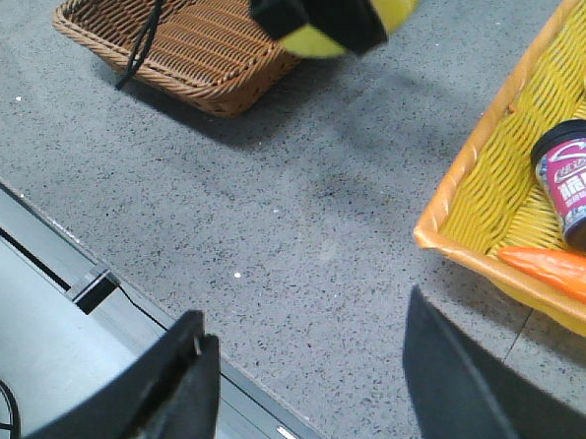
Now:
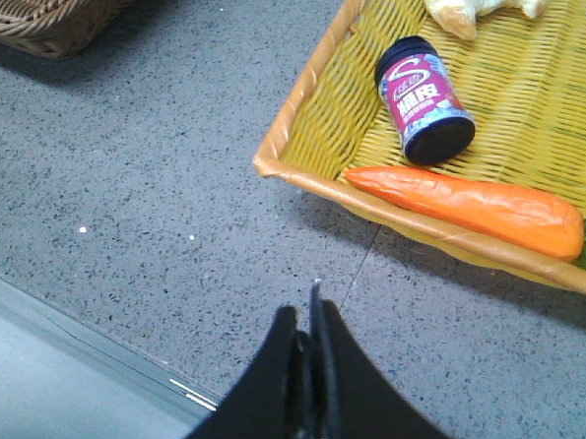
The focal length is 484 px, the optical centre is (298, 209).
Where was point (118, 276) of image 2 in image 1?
[266, 324]
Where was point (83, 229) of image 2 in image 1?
[237, 275]
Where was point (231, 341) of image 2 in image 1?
[372, 407]
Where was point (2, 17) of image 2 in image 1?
[191, 81]
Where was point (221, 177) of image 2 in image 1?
[365, 239]
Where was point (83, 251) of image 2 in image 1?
[236, 295]
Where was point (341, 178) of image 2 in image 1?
[492, 255]
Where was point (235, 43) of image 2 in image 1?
[384, 112]
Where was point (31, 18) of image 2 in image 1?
[215, 84]
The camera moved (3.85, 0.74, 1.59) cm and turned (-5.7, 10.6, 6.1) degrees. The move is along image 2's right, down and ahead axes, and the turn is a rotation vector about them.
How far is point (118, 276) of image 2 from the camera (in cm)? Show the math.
Same point in image 1: (266, 324)
Lens distortion: small
Without the rotation = (266, 324) rotated by (5.7, -10.6, -6.1) degrees = (186, 284)
Parallax in x = 186 - 118 = 68 px
Pixels from centre = 186 - 298 = -112 px
Depth = (focal length * move right - pixels from centre * move ahead) / parallax = (484 * 3.85 - (-112) * 1.59) / 68 = (1863.4 - (-178.08)) / 68 = 2041.48 / 68 = 30.0 cm
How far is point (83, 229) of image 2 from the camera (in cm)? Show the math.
Same point in image 1: (237, 275)
Lens distortion: small
Without the rotation = (237, 275) rotated by (5.7, -10.6, -6.1) degrees = (149, 239)
Parallax in x = 149 - 83 = 66 px
Pixels from centre = 149 - 298 = -149 px
Depth = (focal length * move right - pixels from centre * move ahead) / parallax = (484 * 3.85 - (-149) * 1.59) / 66 = (1863.4 - (-236.91)) / 66 = 2100.31 / 66 = 31.8 cm
